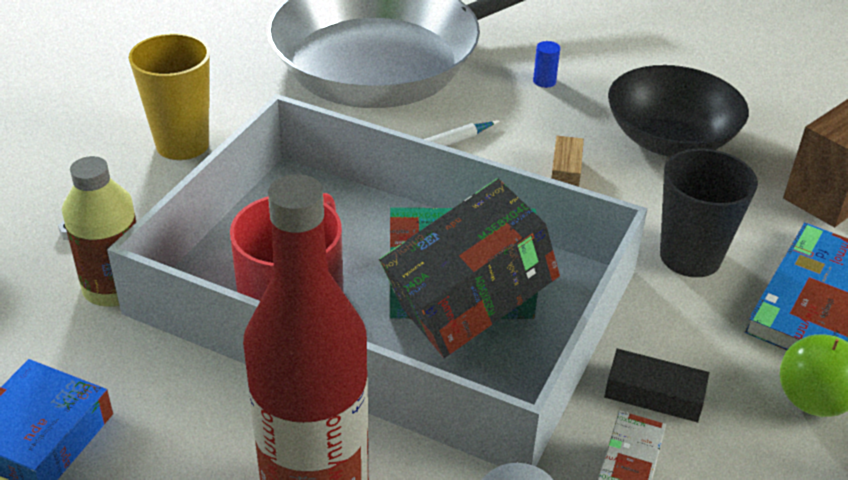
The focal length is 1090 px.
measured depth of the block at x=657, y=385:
86.6 centimetres
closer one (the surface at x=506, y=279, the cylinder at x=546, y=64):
the surface at x=506, y=279
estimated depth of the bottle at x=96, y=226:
89.0 centimetres
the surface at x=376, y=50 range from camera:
127.2 centimetres
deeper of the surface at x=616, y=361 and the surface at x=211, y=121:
the surface at x=211, y=121
